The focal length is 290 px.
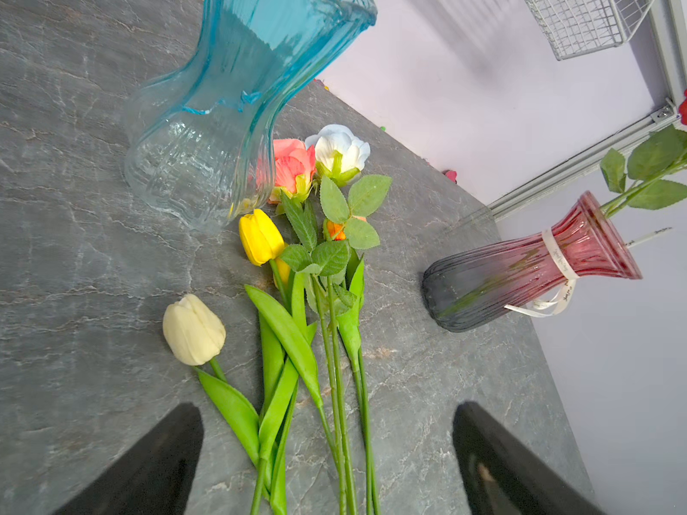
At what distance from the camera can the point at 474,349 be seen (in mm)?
482

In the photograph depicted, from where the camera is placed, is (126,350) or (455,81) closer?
(126,350)

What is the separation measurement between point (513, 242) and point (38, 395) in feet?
1.507

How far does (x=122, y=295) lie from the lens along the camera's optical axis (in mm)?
191

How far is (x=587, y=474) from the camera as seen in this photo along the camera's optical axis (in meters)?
0.581

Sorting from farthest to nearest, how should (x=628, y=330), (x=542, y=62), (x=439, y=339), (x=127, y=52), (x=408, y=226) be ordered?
(x=628, y=330) > (x=542, y=62) > (x=408, y=226) > (x=439, y=339) > (x=127, y=52)

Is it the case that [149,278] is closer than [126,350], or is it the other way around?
[126,350]

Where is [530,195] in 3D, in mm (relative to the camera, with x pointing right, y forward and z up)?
(487, 796, 153)

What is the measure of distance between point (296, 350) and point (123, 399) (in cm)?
11.8

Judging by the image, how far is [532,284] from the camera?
364 mm

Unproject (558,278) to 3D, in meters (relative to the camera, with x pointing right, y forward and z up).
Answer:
(0.245, 0.351, -0.022)

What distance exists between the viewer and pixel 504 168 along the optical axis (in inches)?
29.65

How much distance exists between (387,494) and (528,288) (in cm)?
26.6

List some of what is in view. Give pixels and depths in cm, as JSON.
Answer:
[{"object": "cream tulip", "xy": [194, 329], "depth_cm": 18.5}]

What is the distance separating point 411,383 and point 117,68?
1.416 feet

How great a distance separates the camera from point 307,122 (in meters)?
0.419

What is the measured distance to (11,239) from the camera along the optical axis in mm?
163

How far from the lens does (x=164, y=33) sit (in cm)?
30.4
